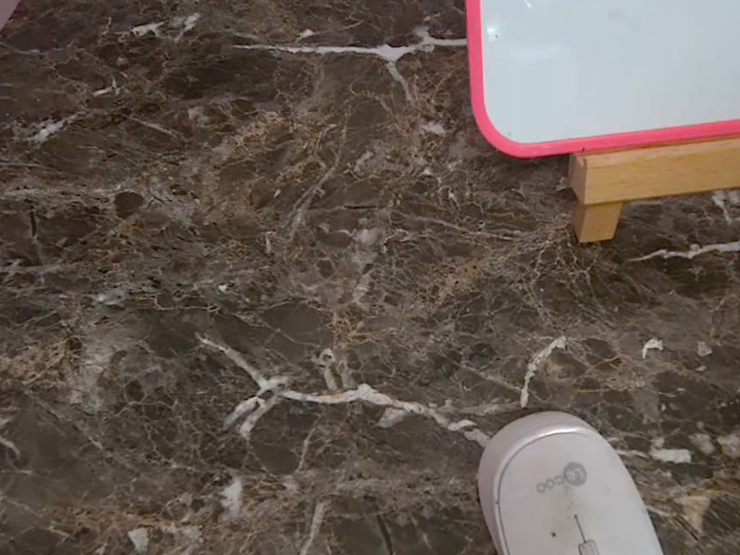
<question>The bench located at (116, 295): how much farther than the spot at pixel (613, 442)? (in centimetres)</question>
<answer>8.3 centimeters.</answer>
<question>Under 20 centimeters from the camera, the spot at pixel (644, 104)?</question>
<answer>Nope.</answer>
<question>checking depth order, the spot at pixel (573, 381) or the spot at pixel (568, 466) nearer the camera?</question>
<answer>The spot at pixel (568, 466).</answer>
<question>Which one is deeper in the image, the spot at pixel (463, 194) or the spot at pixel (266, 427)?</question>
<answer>The spot at pixel (463, 194).</answer>
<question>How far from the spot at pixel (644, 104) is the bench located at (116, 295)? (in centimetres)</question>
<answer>26.5 centimeters.</answer>
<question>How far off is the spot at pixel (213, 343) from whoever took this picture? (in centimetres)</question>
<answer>29.3 centimeters.</answer>
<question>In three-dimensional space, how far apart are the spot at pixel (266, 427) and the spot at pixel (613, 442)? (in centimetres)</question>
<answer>15.5 centimeters.</answer>
